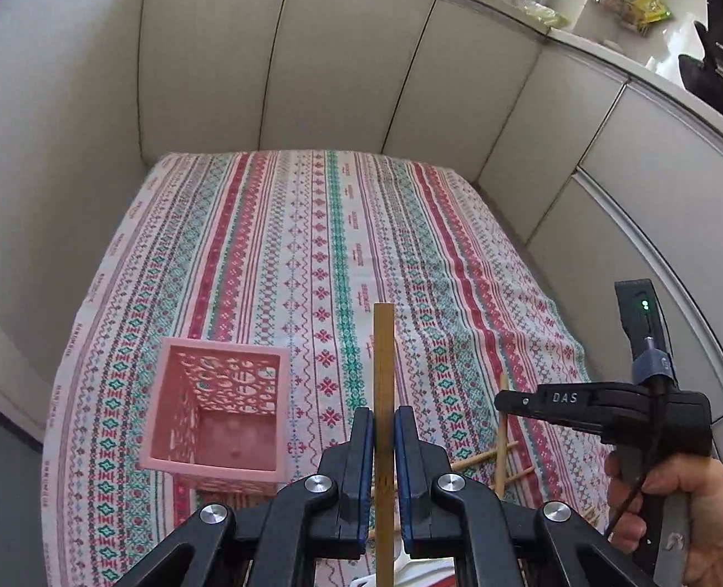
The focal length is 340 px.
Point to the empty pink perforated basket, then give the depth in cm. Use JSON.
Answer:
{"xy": [218, 417], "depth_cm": 24.2}

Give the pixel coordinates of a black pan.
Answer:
(716, 90)

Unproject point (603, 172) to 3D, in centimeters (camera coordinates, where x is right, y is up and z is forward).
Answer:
(61.4, 33.7, 68.3)

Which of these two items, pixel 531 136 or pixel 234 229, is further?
pixel 531 136

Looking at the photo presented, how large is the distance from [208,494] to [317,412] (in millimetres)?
115

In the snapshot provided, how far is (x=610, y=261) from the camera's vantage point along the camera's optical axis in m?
0.685

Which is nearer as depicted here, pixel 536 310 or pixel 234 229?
pixel 234 229

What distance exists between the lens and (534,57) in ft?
2.747

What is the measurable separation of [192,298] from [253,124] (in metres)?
0.811

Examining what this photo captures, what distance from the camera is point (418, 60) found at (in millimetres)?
846

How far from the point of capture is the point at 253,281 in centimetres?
35.8

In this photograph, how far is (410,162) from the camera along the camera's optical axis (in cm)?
62.7

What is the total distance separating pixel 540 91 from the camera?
33.68 inches

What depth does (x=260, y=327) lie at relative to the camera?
321 mm

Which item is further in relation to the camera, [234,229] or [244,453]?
[234,229]

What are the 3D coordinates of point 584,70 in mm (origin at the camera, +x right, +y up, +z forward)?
(614, 672, 671)

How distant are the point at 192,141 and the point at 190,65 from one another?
25.5 cm

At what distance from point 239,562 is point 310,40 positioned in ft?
3.433

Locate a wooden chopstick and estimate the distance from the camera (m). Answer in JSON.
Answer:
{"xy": [383, 362], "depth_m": 0.115}

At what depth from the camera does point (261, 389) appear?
0.716ft
